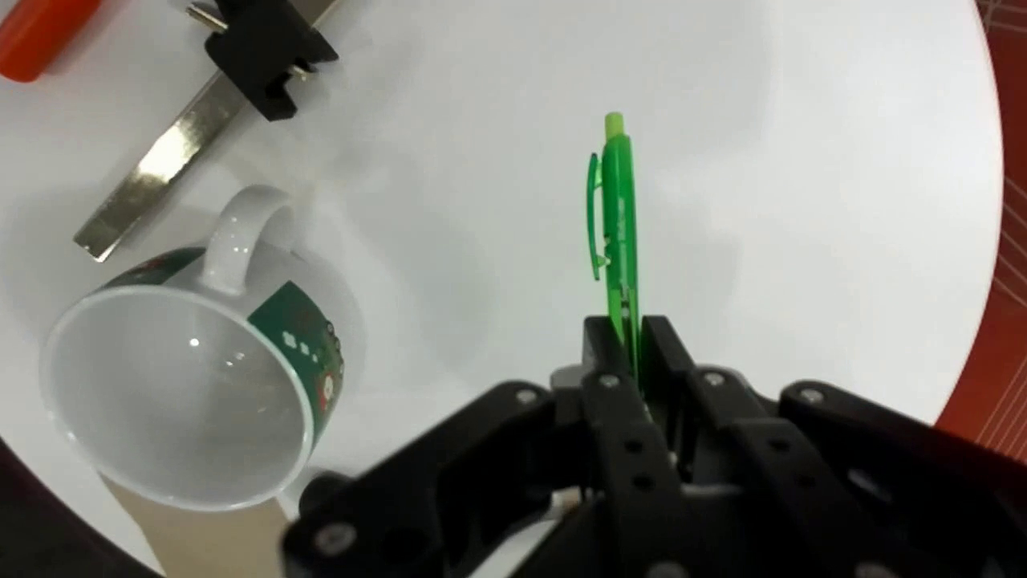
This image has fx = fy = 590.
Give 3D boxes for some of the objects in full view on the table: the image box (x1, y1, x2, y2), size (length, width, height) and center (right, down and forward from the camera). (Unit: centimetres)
- white mug: [41, 185, 343, 511], [13.1, 11.5, 8.5], [-13.2, 2.9, 28.9] cm

